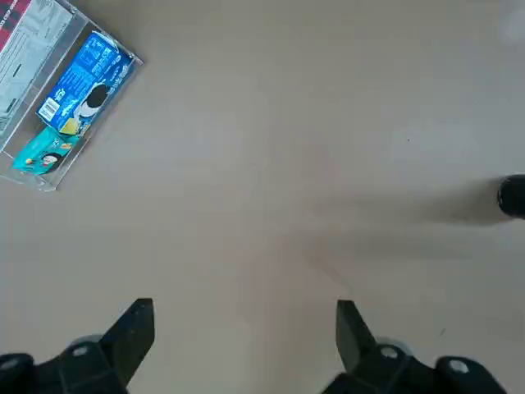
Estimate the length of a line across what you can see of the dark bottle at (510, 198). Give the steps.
True span ≈ 8.0 cm
Edges: (510, 175), (510, 217)
Apparent span = 217 − 175 = 42 px
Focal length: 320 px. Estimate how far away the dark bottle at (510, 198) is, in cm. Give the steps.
Distance = focal length × true span / apparent span = 320 × 8.0 / 42 = 61.0 cm
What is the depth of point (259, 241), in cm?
63.6
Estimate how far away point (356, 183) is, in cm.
61.8
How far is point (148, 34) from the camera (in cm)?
59.6
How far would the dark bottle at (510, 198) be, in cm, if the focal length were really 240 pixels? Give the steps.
Distance = focal length × true span / apparent span = 240 × 8.0 / 42 = 45.7 cm
